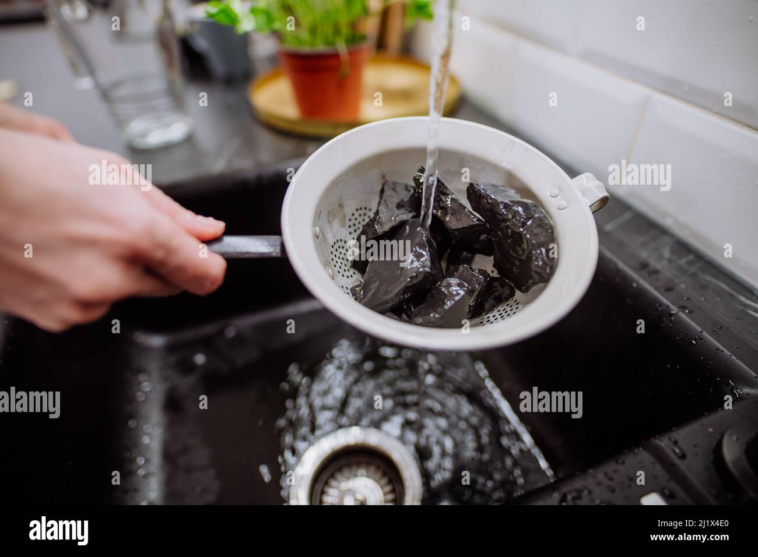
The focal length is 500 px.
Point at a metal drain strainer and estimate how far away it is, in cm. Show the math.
Position in the image: (356, 471)
Edge pixels: (294, 473), (417, 469)
Size in pixels = √((417 − 294)² + (473 − 469)²) = 123 px
Actual size ≈ 10.6 cm
Distance from the camera = focal length × actual size / size in pixels = 500 × 10.6 / 123 = 43.1 cm
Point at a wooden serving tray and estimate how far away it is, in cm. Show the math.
Position in the image: (376, 78)
Edge pixels: (254, 108), (460, 85)
Size in pixels = √((460 − 254)² + (108 − 85)²) = 207 px
Actual size ≈ 25.2 cm
Distance from the camera = focal length × actual size / size in pixels = 500 × 25.2 / 207 = 60.9 cm
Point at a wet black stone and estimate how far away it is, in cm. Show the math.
Position in the image: (515, 234)
Edge pixels: (487, 183), (542, 282)
Size in pixels = √((542 − 487)² + (282 − 183)²) = 113 px
Actual size ≈ 7.4 cm
Distance from the camera = focal length × actual size / size in pixels = 500 × 7.4 / 113 = 32.7 cm
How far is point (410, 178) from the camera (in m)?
0.39
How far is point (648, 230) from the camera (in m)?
0.44
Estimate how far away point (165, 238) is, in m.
0.27
